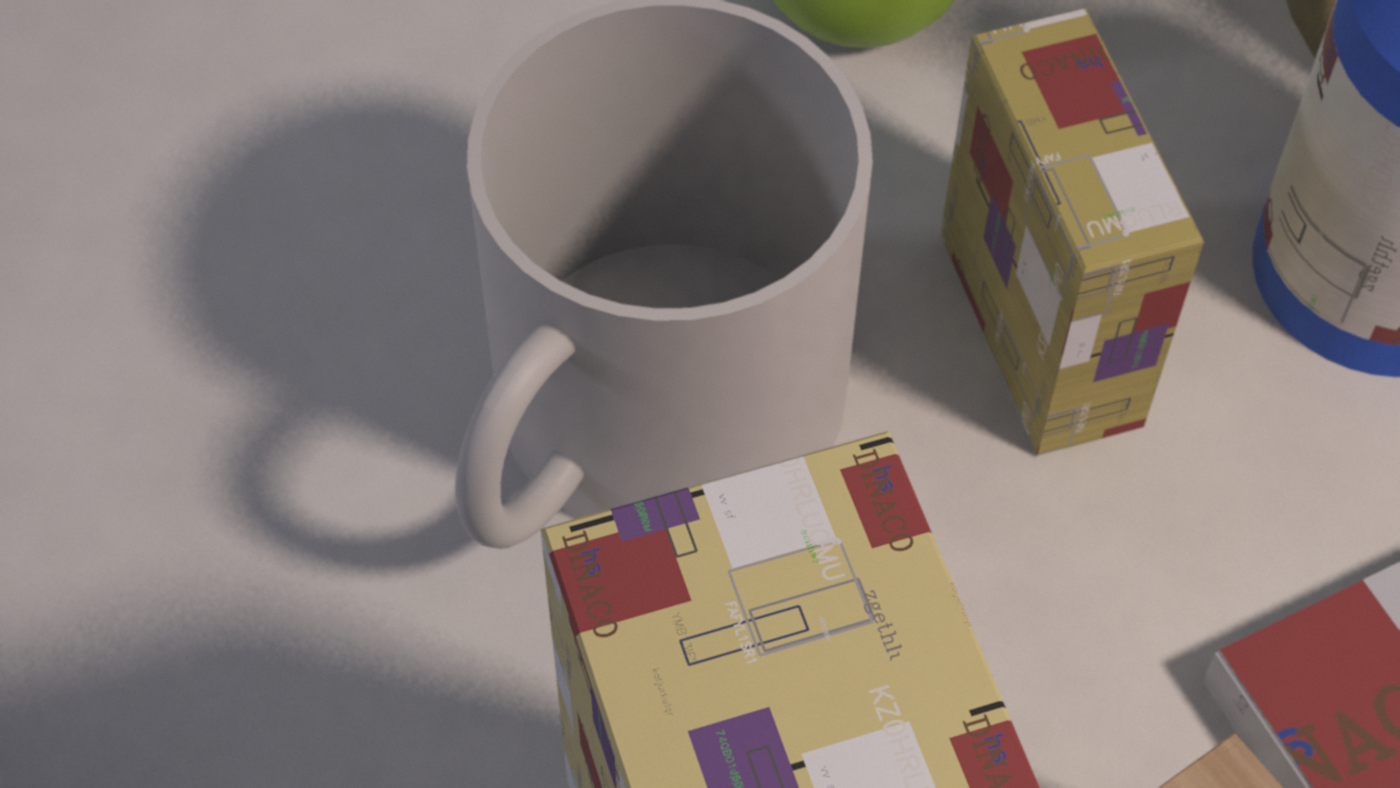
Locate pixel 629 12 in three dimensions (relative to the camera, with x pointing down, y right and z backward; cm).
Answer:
(-8.8, -1.6, -55.5)

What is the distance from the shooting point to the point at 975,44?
57.1 centimetres

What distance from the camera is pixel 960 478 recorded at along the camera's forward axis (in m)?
0.605

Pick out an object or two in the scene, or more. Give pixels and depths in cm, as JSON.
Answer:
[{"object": "mug", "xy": [659, 215], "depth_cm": 62.5}]

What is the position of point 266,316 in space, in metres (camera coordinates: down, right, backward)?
(-0.020, -0.113, -0.629)

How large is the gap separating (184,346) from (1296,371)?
0.288m

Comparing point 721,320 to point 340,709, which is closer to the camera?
point 721,320

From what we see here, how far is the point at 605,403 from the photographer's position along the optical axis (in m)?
0.544

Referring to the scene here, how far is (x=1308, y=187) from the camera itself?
0.589 meters

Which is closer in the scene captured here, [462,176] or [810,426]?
[810,426]

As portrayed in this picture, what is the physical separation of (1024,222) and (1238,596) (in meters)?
0.107

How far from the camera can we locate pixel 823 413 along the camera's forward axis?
58.0 centimetres

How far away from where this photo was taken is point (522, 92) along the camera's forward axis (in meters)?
0.554

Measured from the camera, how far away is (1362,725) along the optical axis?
553mm

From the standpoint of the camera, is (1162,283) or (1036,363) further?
(1036,363)

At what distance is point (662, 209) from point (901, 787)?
26.8cm

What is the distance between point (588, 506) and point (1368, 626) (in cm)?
18.8

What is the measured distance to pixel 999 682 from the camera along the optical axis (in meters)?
0.576
